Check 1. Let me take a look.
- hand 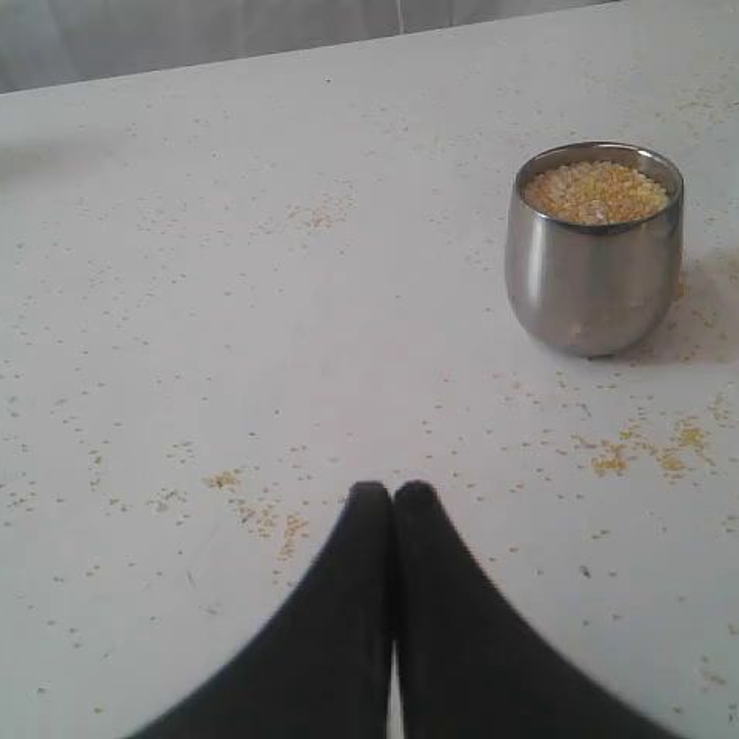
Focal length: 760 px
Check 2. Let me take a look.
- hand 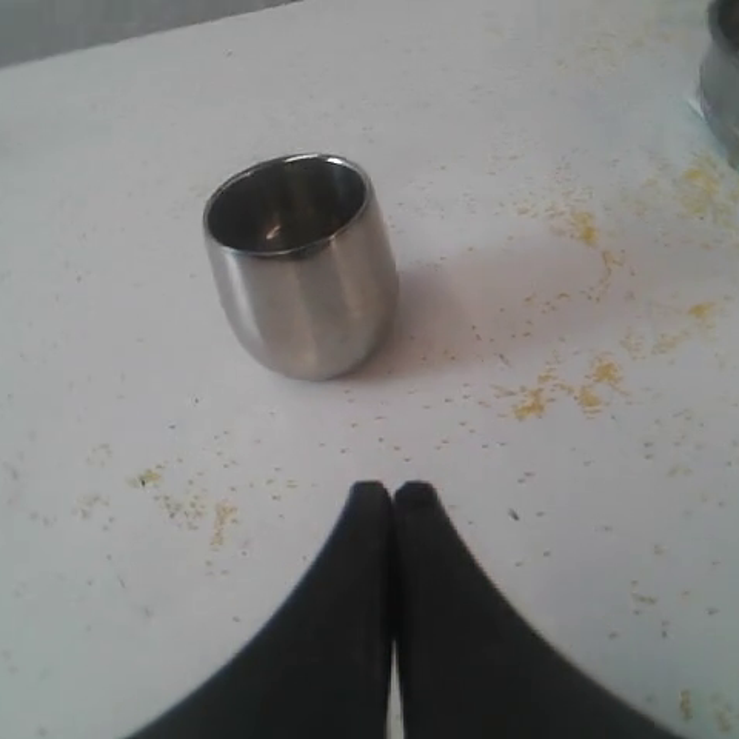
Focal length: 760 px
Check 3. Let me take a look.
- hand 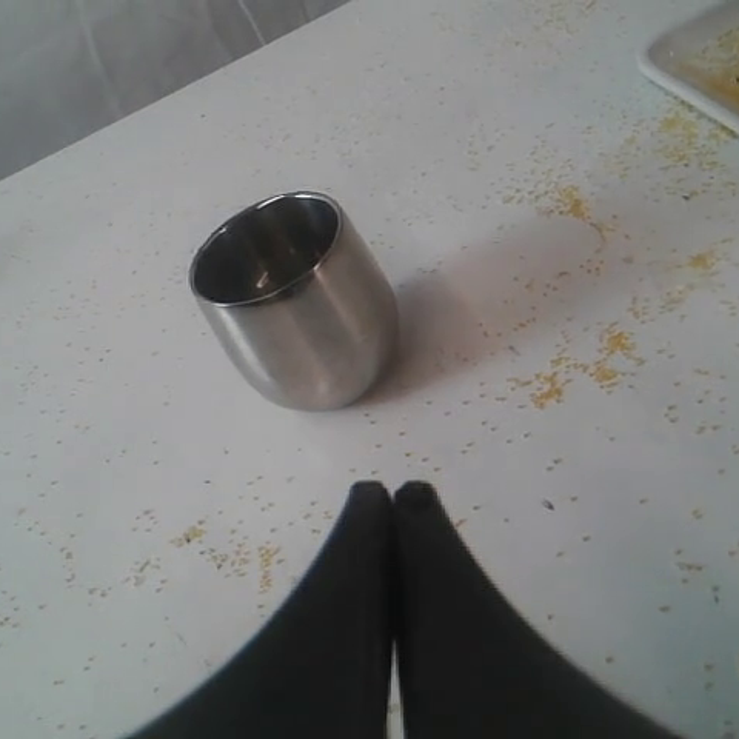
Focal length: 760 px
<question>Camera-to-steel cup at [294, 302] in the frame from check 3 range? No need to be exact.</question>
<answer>11 in.</answer>
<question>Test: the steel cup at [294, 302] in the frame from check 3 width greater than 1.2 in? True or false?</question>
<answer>true</answer>
